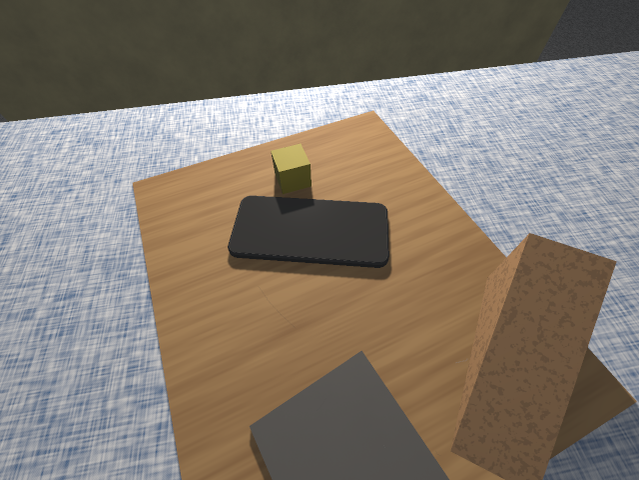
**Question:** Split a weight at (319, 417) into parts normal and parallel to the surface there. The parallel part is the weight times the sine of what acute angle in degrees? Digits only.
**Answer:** 0

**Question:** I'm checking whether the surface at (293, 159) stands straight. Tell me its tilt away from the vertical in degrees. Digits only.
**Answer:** 90

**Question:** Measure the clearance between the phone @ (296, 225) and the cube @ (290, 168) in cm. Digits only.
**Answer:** 1.0

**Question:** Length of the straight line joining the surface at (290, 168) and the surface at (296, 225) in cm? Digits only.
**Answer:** 5.5

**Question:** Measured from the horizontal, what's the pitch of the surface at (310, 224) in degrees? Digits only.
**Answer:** 0

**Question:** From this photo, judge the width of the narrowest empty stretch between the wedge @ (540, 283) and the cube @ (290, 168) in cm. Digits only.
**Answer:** 18.4

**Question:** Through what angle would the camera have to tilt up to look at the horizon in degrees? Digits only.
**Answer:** 56

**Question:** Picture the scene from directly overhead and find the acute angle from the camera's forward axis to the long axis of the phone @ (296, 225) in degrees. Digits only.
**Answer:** 84

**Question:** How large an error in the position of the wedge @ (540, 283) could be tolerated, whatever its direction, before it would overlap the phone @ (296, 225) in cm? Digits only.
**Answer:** 8.1

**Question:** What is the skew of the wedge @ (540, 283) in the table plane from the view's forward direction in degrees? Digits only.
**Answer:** 27

